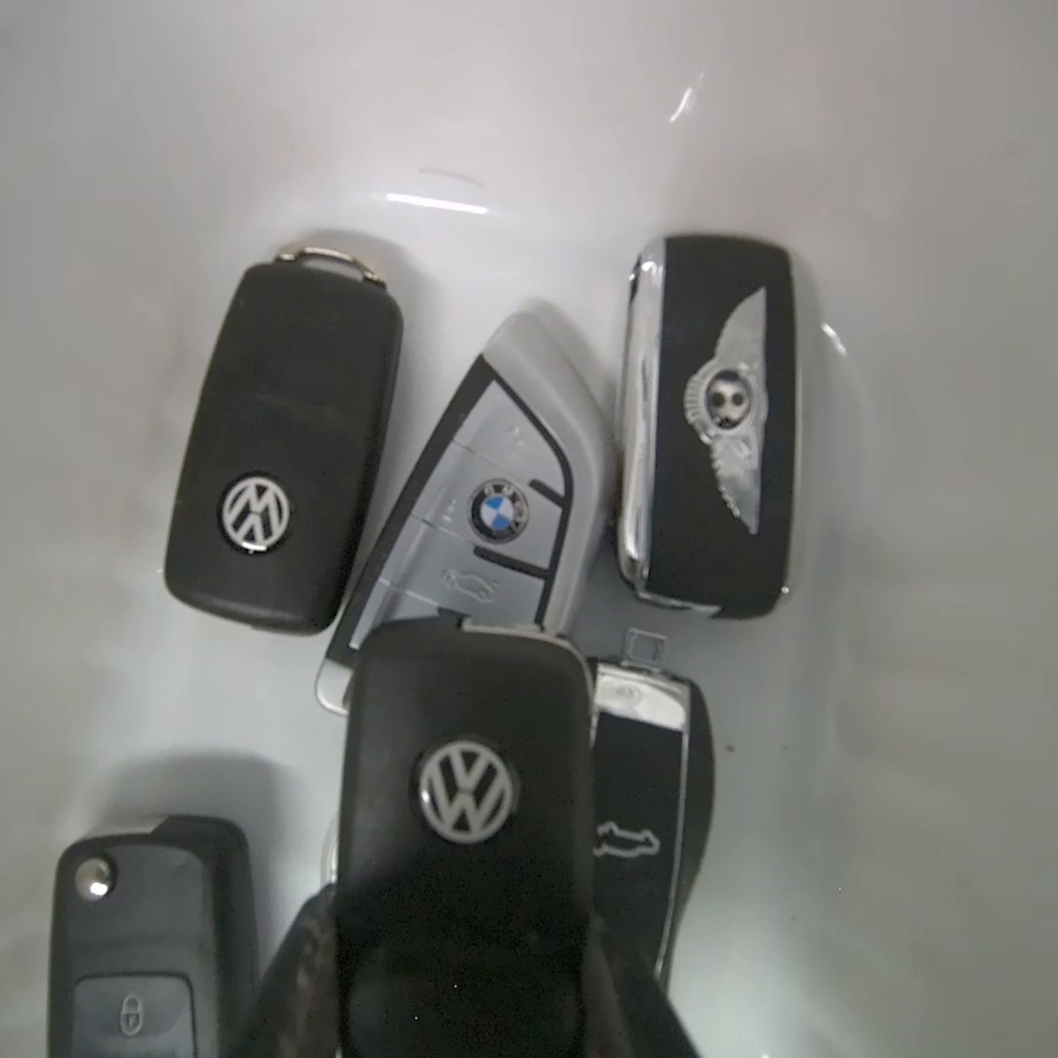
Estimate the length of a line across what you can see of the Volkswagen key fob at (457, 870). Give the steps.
Real size ≈ 3.2 cm
Endpoints: (338, 866), (590, 876)
Apparent size = sqrt((590 - 338)^2 + (876 - 866)^2) = 252 px
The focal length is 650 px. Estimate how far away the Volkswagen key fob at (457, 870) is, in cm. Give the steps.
Depth = focal length * real size / apparent size = 650 * 3.2 / 252 = 8.3 cm
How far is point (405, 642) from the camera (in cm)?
8.6
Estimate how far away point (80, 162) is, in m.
0.090
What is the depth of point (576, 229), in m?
0.131
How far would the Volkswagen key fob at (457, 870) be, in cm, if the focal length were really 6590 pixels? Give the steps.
Depth = focal length * real size / apparent size = 6590 * 3.2 / 252 = 83.7 cm
